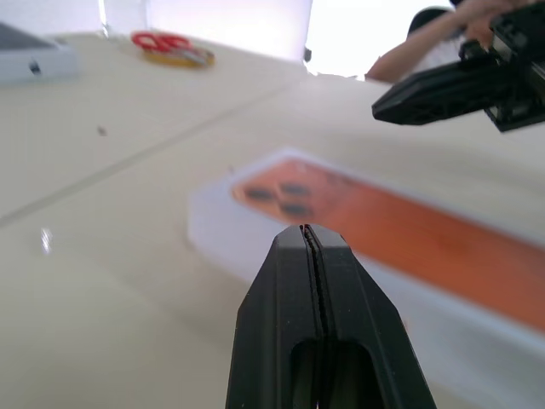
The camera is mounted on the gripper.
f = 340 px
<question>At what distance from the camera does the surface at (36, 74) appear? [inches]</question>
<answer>roughly 15 in</answer>
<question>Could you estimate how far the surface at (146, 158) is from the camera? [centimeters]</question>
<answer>roughly 26 cm</answer>
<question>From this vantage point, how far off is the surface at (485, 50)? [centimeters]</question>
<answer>roughly 19 cm</answer>
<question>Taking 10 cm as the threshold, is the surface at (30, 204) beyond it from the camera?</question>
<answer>yes</answer>
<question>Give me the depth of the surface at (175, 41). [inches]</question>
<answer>roughly 22 in</answer>
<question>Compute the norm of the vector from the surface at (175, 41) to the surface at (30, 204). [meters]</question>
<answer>roughly 0.46 m</answer>
